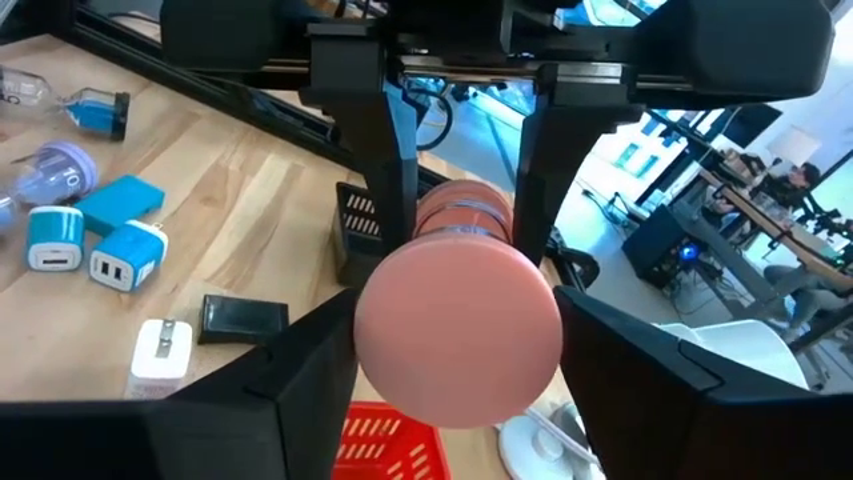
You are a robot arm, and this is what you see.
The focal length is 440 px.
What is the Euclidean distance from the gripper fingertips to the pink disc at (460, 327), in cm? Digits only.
1.8
